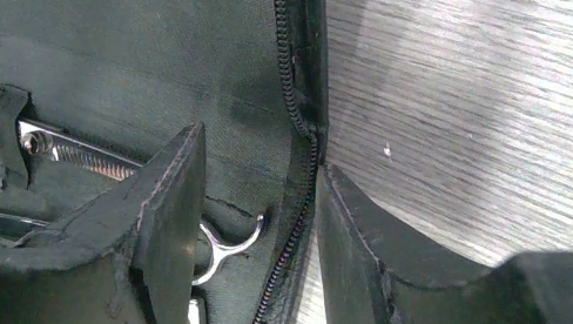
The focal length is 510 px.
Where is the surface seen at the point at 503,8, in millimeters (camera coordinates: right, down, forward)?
(53, -38, 122)

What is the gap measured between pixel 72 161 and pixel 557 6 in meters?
0.16

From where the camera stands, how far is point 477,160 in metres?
0.13

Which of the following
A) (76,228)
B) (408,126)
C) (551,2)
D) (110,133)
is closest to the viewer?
(76,228)

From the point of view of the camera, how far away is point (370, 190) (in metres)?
0.15

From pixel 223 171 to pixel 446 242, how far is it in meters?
0.07

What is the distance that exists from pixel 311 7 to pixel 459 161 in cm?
5.6

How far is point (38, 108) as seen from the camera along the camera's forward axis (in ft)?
0.60

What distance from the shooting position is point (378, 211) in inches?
4.14

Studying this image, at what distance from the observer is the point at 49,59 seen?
175 mm

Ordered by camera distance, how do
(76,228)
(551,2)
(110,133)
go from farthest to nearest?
(110,133) → (551,2) → (76,228)

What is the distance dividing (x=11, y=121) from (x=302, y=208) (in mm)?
116

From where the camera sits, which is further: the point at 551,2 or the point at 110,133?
the point at 110,133

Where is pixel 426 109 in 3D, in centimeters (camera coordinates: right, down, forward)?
(3.7, -1.4, 13.6)

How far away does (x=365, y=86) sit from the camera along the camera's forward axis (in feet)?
0.47

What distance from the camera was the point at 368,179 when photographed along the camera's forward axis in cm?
14.8

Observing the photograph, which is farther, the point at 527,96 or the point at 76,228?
the point at 527,96

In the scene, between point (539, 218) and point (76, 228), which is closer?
point (76, 228)

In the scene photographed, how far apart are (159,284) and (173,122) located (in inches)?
3.51

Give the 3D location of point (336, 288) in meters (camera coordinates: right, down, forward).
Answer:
(0.010, 0.024, 0.101)

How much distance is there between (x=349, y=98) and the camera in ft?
0.47

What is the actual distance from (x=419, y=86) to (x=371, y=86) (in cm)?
1.3

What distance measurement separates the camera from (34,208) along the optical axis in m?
0.20
